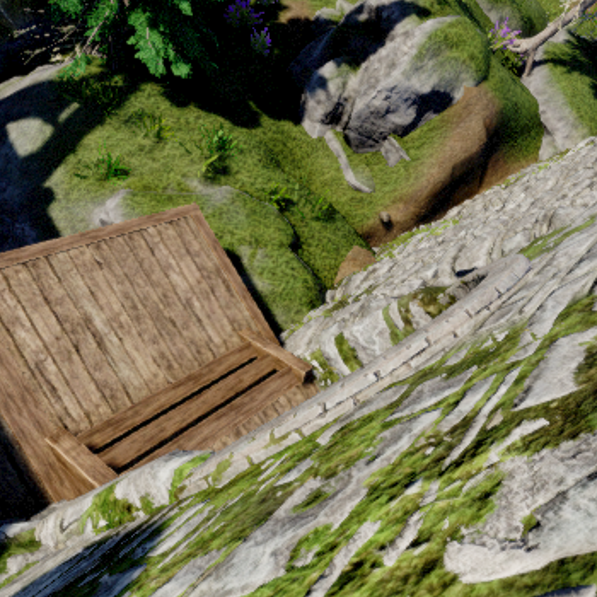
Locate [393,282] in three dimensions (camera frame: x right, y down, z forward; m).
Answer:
(1.40, -0.24, 7.71)

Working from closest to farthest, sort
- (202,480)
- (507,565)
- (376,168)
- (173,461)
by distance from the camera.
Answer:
(507,565) → (202,480) → (173,461) → (376,168)

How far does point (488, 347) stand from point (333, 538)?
125 cm

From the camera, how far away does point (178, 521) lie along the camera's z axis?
111 inches

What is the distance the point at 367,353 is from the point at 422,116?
601 centimetres

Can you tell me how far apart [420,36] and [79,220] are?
678 centimetres

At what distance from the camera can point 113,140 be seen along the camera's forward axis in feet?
32.6

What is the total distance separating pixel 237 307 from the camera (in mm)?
7606

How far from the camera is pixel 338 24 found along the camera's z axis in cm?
1188

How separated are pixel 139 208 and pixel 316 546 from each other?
27.3 ft

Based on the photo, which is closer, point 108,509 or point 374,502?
point 374,502

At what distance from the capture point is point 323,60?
11.1m

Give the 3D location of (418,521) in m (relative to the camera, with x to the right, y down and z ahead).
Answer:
(0.27, 0.48, 1.16)

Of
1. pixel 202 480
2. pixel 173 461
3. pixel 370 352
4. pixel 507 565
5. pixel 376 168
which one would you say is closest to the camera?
pixel 507 565

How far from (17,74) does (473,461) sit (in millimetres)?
12113

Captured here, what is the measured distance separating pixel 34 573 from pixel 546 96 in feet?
41.0

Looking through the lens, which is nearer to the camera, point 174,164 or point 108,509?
point 108,509

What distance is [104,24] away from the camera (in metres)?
10.2

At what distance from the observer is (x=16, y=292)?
6171 millimetres

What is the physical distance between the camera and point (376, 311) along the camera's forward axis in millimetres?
6408

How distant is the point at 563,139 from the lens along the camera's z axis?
1134 cm

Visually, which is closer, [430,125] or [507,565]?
[507,565]

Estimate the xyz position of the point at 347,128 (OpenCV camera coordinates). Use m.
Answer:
(1.02, -3.35, 10.58)
